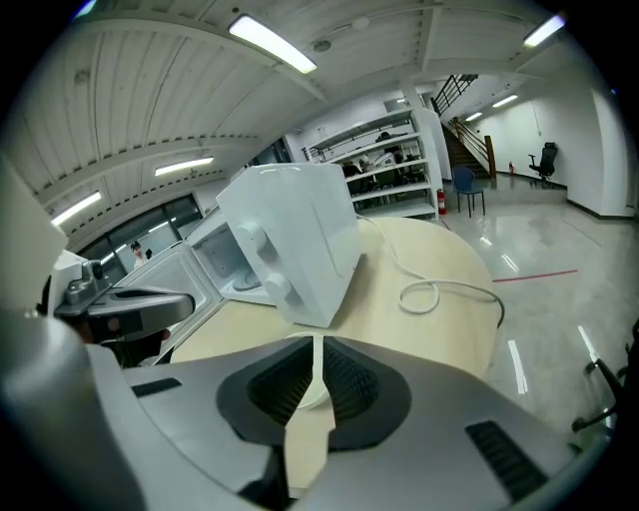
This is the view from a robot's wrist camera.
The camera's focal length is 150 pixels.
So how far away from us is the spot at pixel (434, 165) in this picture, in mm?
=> about 2032 mm
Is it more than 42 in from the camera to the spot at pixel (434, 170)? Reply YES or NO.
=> YES
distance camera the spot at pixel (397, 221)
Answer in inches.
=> about 22.8 in
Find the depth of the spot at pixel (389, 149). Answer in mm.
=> about 2257 mm
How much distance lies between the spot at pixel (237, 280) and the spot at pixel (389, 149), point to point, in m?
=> about 3.225 m
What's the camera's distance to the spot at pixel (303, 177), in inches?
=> about 7.8 in
